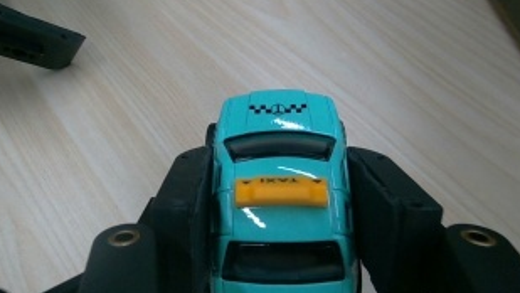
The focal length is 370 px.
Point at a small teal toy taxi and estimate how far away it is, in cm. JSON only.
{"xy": [285, 283], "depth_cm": 7.7}
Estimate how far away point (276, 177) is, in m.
0.08
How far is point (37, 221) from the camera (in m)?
0.16
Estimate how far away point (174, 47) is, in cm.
20.1
